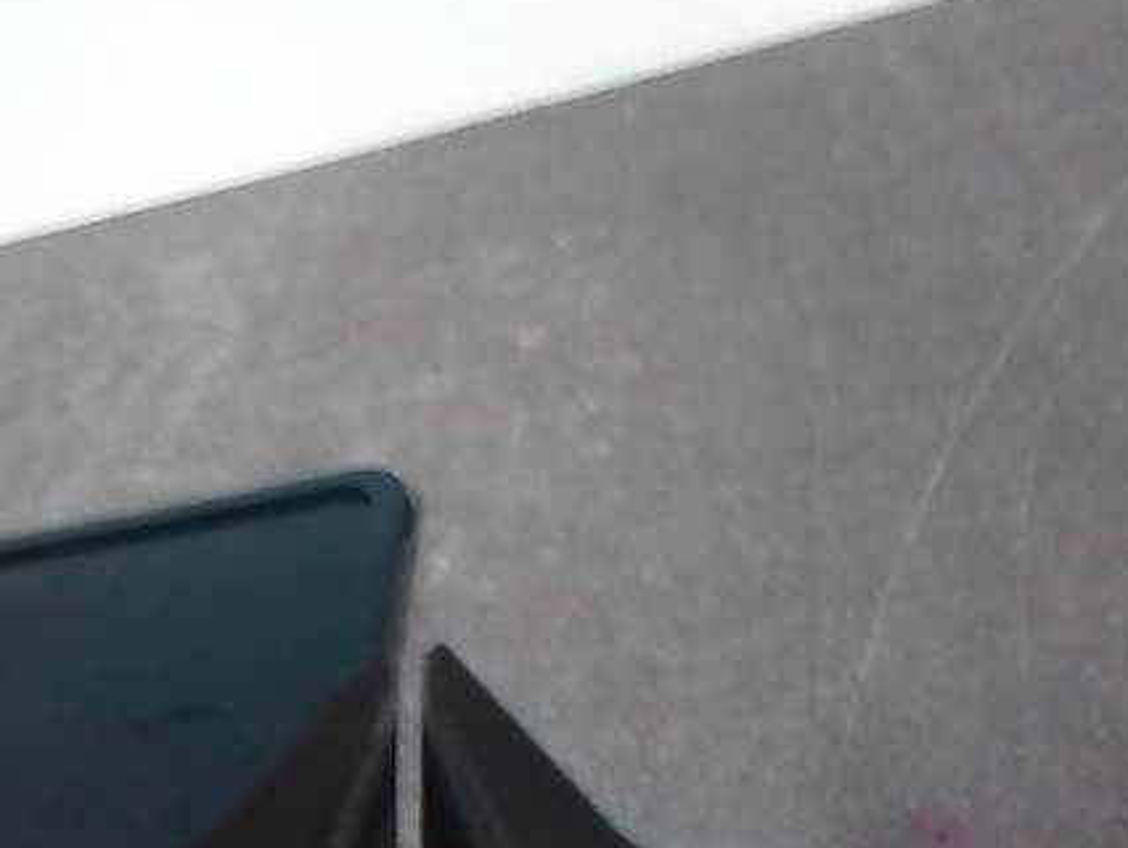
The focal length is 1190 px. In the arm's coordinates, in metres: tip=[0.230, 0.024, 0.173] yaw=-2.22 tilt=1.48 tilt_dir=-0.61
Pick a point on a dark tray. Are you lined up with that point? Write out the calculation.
Dark tray: pixel (38, 738)
Going straight down, the gripper lands: below the image
Error right in the image ≈ -0.165 m
Error up in the image ≈ 0.182 m
Image right, in the arm's axes = (cos(yaw), sin(yaw)) = (cos(-2.22), sin(-2.22)) = (-0.605, -0.797)
Image up, in the arm's axes = (-sin(yaw), cos(yaw)) = (0.797, -0.605)
Move = error right · image right + error up · image up = -0.165 · (-0.605, -0.797) + 0.182 · (0.797, -0.605) = (0.245, 0.021) m
New position = tip + move = (0.230, 0.024) + (0.245, 0.021) = (0.475, 0.045) m
Distance to move = √(0.245² + 0.021²) = 0.246 m
Lined up (within 0.02 m)? 0.246 ≥ 0.02, so no
